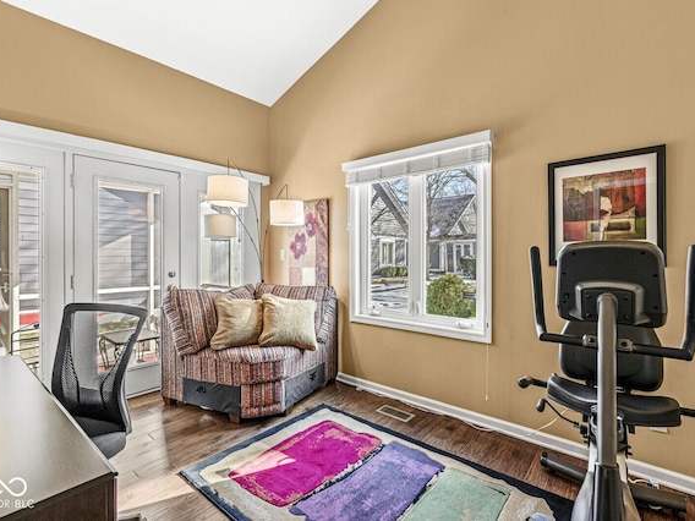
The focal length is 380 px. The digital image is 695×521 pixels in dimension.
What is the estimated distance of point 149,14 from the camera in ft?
9.61

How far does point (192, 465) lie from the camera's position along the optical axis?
2.22 meters

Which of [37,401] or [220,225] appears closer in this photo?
[37,401]

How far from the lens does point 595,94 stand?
2243mm

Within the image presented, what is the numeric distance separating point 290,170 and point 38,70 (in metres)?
2.13

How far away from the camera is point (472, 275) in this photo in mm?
2886

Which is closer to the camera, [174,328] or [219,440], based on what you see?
[219,440]

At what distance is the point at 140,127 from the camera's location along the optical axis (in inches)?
129

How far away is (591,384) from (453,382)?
1.13 metres

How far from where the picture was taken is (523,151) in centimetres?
253

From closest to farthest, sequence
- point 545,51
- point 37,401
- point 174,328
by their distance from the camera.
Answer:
point 37,401 < point 545,51 < point 174,328

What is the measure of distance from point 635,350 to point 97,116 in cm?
377

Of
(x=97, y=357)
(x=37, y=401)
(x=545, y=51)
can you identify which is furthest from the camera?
(x=545, y=51)

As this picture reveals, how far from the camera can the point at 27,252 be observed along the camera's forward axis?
2.78 meters

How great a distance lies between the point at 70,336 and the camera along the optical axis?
5.99 ft

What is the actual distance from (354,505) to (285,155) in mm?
3361

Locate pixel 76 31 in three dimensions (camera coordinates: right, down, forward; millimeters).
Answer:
(-2065, -1749, 2909)

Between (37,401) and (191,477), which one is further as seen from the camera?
(191,477)

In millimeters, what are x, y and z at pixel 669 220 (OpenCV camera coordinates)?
(1767, -217, 2033)

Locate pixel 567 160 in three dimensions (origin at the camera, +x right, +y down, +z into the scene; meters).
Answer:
(1.38, -0.63, 2.34)

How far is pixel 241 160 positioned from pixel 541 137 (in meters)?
2.91

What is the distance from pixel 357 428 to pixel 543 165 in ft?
7.17

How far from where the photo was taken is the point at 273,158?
14.1ft
